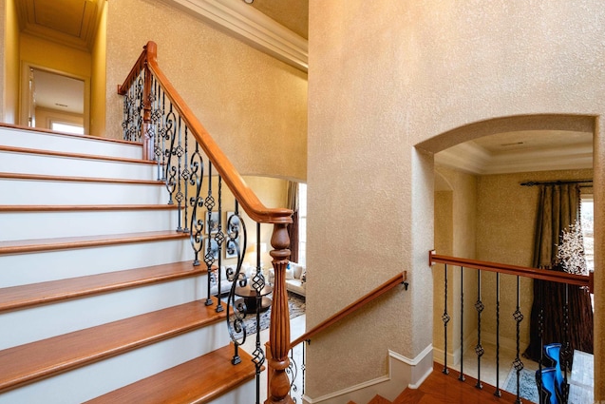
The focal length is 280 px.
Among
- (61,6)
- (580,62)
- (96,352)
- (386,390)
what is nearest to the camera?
(96,352)

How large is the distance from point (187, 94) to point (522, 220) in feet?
18.6

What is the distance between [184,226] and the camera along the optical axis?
2025 millimetres

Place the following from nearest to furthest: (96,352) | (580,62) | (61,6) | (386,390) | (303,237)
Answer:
1. (96,352)
2. (580,62)
3. (386,390)
4. (61,6)
5. (303,237)

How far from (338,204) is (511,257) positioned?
4.00 meters

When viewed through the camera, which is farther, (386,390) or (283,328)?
(386,390)

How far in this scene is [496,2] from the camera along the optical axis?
5.73ft

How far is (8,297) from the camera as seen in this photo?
1177 mm

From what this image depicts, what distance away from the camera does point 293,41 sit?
14.9 feet

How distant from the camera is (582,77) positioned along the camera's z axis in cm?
147

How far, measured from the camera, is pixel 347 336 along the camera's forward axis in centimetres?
262

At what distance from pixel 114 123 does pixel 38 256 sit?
2.49 m

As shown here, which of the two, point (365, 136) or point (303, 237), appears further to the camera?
point (303, 237)

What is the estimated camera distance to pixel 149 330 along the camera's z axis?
1.26 meters

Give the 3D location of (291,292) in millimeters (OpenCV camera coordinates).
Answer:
(-331, 2645, 8071)

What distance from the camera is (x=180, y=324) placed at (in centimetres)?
131

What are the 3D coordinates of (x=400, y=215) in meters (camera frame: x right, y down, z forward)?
(0.79, 0.11, 2.21)

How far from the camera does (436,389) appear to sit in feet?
7.04

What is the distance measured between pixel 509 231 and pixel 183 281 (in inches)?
212

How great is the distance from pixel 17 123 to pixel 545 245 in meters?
8.48

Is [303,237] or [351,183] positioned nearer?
[351,183]

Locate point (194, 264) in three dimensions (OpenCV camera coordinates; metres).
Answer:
(-0.66, 0.38, 1.69)

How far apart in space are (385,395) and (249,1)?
4.84 metres
